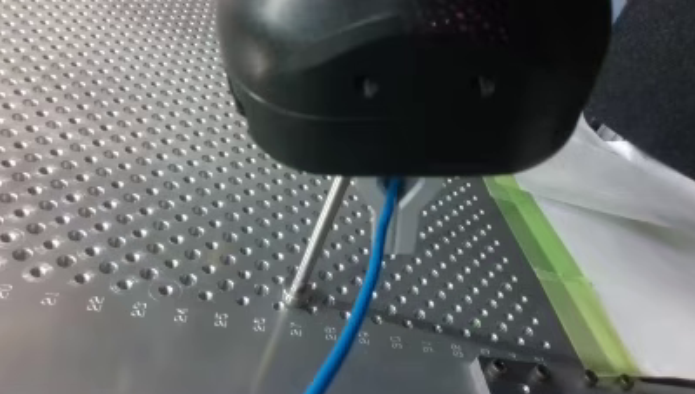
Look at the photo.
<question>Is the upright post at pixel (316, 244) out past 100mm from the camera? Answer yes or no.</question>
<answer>Yes</answer>
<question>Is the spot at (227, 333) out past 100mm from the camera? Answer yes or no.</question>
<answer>Yes</answer>
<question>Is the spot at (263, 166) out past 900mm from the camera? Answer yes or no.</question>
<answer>No</answer>
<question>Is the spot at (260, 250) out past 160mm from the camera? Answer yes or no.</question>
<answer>Yes</answer>
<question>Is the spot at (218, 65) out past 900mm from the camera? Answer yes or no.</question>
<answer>No</answer>
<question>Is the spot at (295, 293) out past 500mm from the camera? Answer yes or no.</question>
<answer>No</answer>
